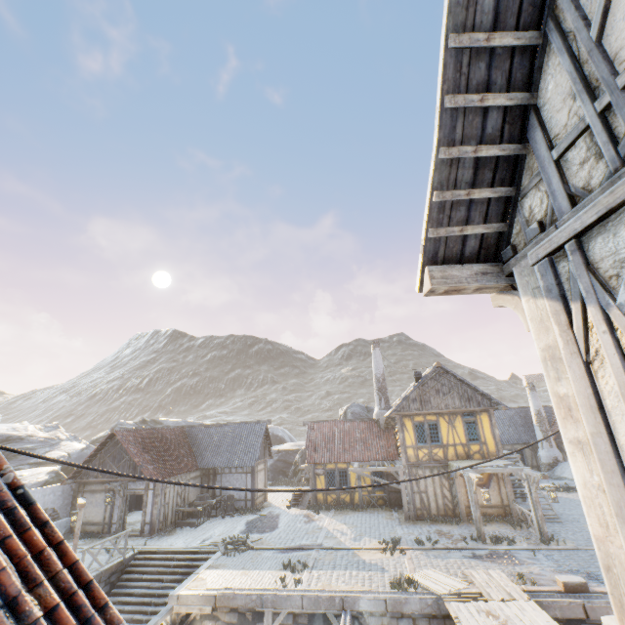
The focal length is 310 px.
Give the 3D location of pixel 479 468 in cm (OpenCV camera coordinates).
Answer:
(859, 804, 1612)

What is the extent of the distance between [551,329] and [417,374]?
21033mm

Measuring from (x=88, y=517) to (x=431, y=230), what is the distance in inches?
1002

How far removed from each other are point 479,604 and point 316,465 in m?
14.1

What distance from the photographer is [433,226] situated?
3158mm

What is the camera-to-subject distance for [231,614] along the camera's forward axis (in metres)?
11.2

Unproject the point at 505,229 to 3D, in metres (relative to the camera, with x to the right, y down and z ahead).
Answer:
(1.96, -0.85, 3.18)

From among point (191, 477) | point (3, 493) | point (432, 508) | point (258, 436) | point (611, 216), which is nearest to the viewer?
point (611, 216)

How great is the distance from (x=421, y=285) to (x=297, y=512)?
898 inches

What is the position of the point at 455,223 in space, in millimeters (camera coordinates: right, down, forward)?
(1446, -903, 3158)

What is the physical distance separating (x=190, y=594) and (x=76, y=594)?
1248 centimetres

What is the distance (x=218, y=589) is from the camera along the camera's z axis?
11.7 metres

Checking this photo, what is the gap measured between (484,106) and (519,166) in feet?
2.10

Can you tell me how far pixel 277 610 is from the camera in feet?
36.0

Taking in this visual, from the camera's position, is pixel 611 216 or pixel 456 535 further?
pixel 456 535

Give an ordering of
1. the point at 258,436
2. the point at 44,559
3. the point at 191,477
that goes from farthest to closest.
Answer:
the point at 258,436, the point at 191,477, the point at 44,559

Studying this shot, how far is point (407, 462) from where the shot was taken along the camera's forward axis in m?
19.3

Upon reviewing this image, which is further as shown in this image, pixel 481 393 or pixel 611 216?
pixel 481 393

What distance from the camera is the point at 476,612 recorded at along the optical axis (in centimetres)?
902

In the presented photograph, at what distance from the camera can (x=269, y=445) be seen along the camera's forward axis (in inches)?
1049

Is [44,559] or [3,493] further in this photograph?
[3,493]

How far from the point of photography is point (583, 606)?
962 centimetres

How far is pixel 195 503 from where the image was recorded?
2106cm
